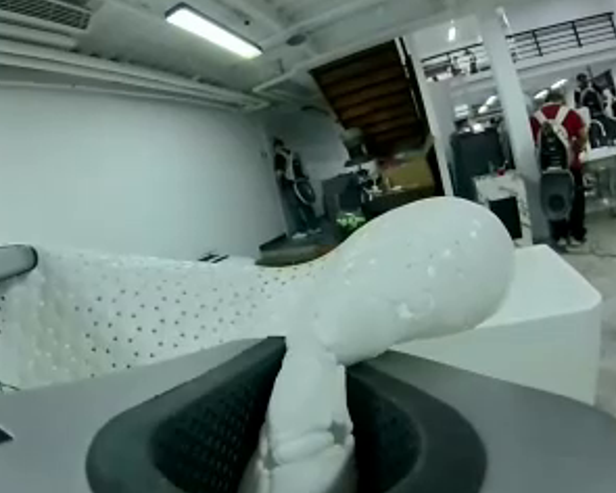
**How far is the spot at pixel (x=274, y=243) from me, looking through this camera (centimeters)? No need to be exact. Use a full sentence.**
The estimated depth of the spot at pixel (x=274, y=243) from the camera is 495 cm.

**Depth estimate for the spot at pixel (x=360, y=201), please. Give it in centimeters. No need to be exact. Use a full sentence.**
The spot at pixel (x=360, y=201) is at a depth of 316 cm.

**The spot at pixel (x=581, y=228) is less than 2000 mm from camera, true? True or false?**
false

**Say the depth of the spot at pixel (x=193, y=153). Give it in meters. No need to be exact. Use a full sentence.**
The distance from the camera to the spot at pixel (x=193, y=153) is 3.58 m.

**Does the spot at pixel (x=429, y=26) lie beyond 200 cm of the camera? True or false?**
true

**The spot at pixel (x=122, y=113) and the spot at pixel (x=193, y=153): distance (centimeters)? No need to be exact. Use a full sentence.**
The straight-line distance between the spot at pixel (x=122, y=113) and the spot at pixel (x=193, y=153) is 101 cm.

